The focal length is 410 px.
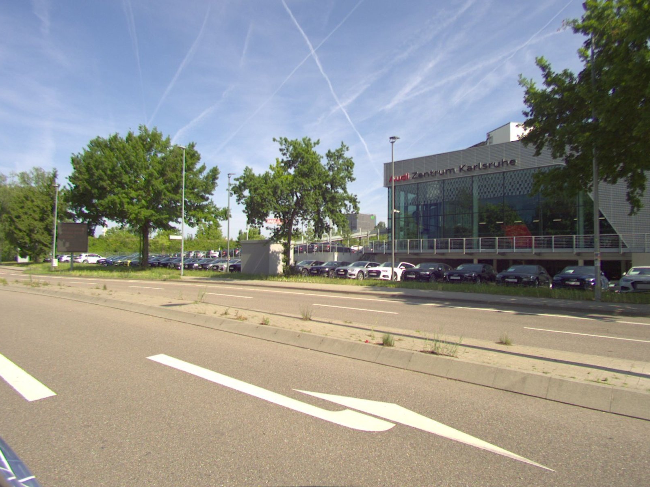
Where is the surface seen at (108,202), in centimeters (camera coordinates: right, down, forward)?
(-1821, -334, 3368)

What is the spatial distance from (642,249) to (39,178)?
81.8m

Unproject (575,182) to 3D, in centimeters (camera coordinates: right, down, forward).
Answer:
(1098, -260, 1808)

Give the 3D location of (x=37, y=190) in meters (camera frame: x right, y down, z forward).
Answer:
(-41.06, -7.32, 56.86)

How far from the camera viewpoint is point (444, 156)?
3893 cm

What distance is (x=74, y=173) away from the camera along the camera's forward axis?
36431mm

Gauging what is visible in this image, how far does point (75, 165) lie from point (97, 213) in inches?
186

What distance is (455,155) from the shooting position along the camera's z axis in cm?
3833

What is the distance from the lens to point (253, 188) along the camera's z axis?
23029 mm

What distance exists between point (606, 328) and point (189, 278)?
90.1 ft

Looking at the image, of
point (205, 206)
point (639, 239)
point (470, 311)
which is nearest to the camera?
point (470, 311)

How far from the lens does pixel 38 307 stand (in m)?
11.0

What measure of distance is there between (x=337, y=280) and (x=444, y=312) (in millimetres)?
13951

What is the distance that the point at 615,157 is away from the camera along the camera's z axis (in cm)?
1369

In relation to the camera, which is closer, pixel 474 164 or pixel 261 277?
pixel 261 277

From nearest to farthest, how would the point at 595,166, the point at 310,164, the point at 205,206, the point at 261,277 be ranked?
the point at 595,166 → the point at 310,164 → the point at 261,277 → the point at 205,206

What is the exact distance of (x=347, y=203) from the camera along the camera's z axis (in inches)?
999

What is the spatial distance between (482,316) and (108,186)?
33.3m

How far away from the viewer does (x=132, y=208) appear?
33852 millimetres

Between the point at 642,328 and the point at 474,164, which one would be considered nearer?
the point at 642,328

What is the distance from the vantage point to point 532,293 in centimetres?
1574

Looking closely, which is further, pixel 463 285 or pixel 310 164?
pixel 310 164

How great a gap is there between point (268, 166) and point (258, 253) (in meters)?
9.44
